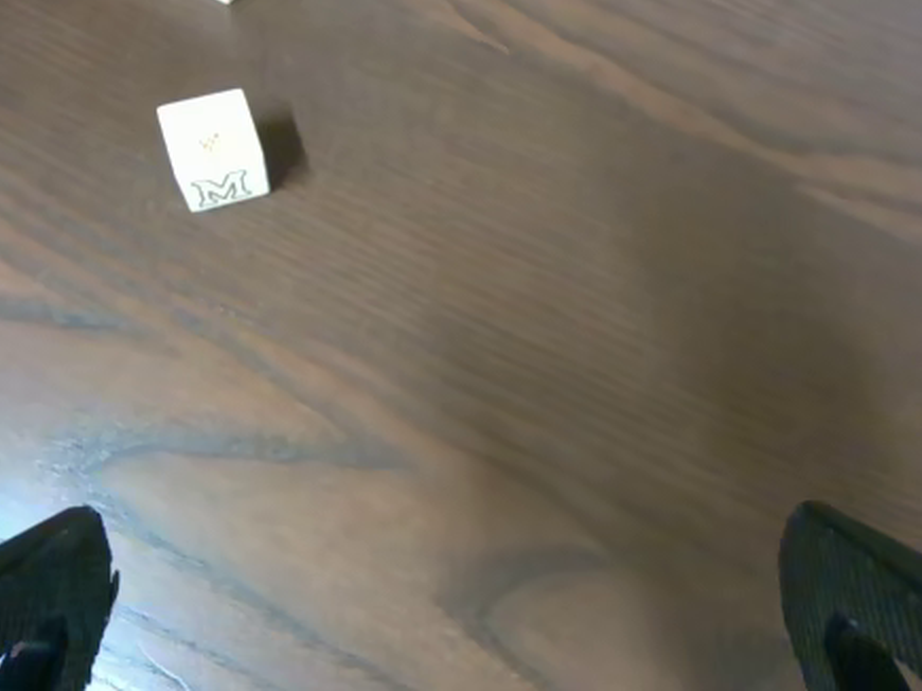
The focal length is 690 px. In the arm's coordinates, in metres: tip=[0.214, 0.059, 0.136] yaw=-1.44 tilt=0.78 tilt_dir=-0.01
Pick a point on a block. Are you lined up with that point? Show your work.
Block: pixel (208, 126)
Where the gripper would land if lowered straight down: (375, 552)
Gap right in the picture ≈ -0.065 m
Gap up in the picture ≈ 0.139 m
Picture right, in the arm's axes = (cos(yaw), sin(yaw)) = (cos(-1.44), sin(-1.44)) = (0.130, -0.991)
Picture up, in the arm's axes = (-sin(yaw), cos(yaw)) = (0.991, 0.130)
Move = gap right * picture right + gap up * picture up = -0.065 * (0.130, -0.991) + 0.139 * (0.991, 0.130) = (0.129, 0.082) m
Goal = tip + move = (0.214, 0.059) + (0.129, 0.082) = (0.343, 0.141) m
Distance to move = sqrt(0.129^2 + 0.082^2) = 0.153 m
Lined up (within 0.02 m)? 0.153 >= 0.02, so no
